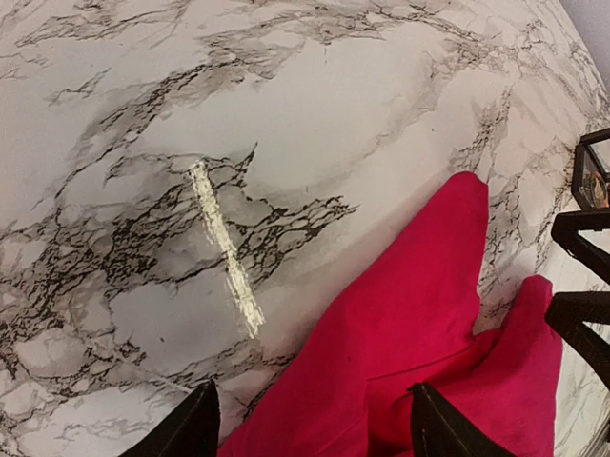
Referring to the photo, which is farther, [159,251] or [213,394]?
[159,251]

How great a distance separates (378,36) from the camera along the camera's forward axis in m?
0.18

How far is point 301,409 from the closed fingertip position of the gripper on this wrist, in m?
0.02

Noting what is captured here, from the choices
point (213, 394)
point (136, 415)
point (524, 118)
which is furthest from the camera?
point (524, 118)

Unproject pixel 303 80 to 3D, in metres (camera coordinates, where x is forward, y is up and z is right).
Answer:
(0.160, 0.083, -0.004)

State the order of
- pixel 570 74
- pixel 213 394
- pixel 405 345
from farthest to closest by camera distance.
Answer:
pixel 570 74
pixel 405 345
pixel 213 394

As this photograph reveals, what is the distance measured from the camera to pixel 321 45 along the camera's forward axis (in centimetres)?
16.6

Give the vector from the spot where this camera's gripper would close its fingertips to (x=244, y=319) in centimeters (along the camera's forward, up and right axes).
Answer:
(4.5, 1.5, -3.1)

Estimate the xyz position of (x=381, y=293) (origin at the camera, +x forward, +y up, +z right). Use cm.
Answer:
(14.1, -2.6, 3.2)

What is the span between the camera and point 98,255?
0.12 meters

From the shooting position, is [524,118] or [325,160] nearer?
[325,160]

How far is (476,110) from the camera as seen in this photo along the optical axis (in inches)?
7.93

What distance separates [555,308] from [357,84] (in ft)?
0.50

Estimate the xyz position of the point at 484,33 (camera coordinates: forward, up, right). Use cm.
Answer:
(22.4, 18.3, 15.8)

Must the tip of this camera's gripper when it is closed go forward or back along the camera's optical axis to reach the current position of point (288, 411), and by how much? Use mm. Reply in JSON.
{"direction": "forward", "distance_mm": 17}

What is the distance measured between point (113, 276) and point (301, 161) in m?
0.10

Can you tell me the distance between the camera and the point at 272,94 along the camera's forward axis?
15.3cm

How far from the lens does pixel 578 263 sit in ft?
0.76

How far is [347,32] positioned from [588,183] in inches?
10.92

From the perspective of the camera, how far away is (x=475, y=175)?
0.565 feet

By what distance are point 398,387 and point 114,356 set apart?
0.14 m

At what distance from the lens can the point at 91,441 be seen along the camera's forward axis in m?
0.11

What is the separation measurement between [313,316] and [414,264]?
54mm

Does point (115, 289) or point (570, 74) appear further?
point (570, 74)

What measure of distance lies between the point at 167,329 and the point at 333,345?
7.2 centimetres

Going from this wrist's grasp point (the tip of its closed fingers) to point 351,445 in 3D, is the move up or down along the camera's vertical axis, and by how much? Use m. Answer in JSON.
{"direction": "down", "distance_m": 0.031}

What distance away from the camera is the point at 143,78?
13.3 cm
